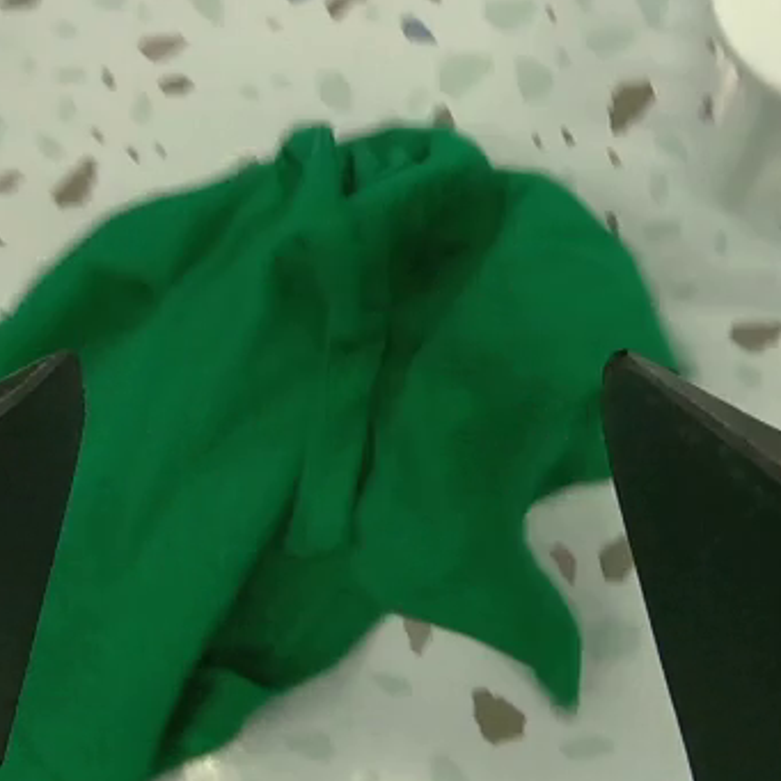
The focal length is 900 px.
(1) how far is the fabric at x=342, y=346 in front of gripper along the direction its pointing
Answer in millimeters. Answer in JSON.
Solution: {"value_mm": 102}
